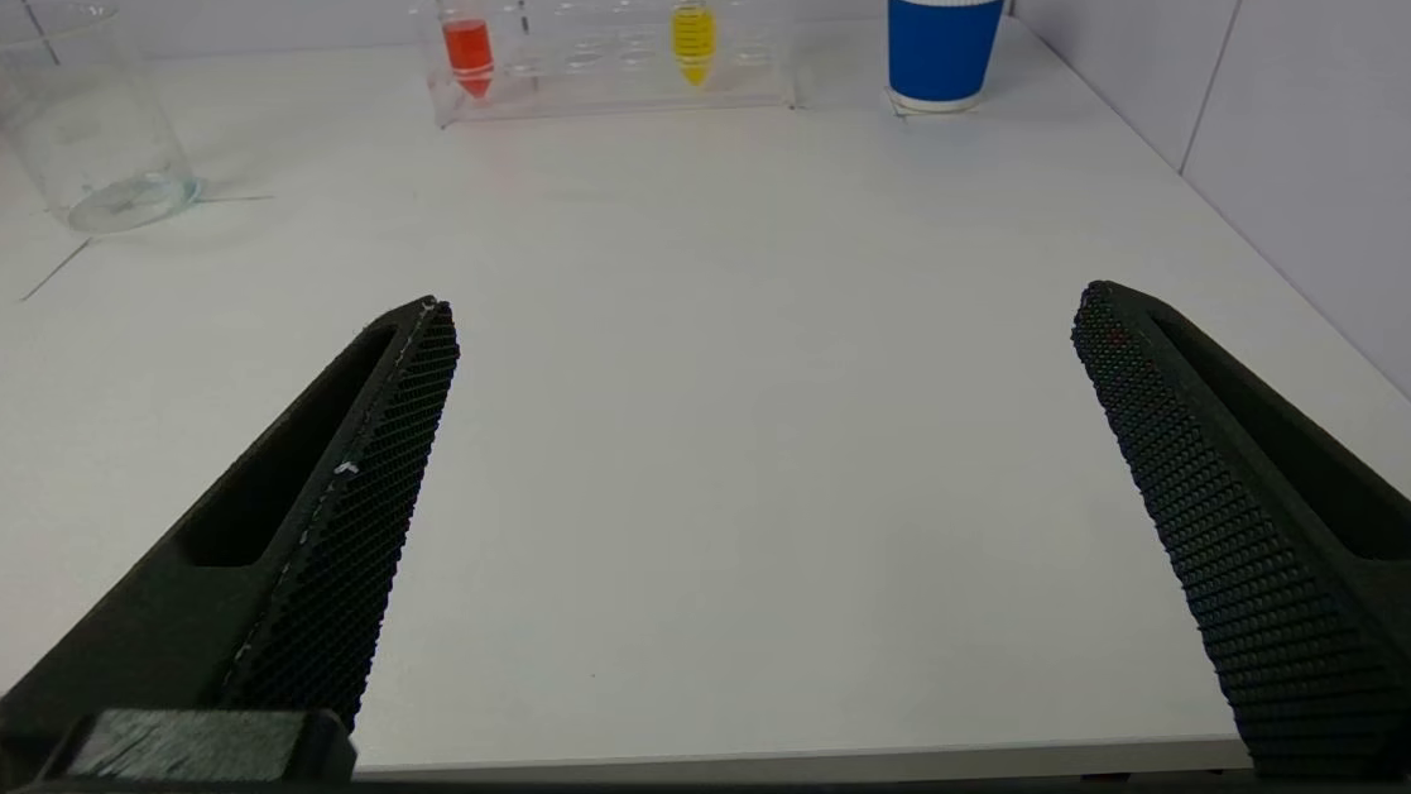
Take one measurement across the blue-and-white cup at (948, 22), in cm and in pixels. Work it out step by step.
Actual span ≈ 6.4 cm
Opposite edges: (888, 22), (998, 22)
Span in the image = 998 - 888 = 110 px
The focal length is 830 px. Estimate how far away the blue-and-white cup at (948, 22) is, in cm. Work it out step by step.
Distance = focal length · actual span / span in the image = 830 · 6.4 / 110 = 48.3 cm
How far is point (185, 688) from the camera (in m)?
0.06
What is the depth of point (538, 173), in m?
0.48
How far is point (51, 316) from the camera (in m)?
0.39
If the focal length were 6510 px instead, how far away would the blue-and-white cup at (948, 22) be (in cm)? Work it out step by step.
Distance = focal length · actual span / span in the image = 6510 · 6.4 / 110 = 378.8 cm
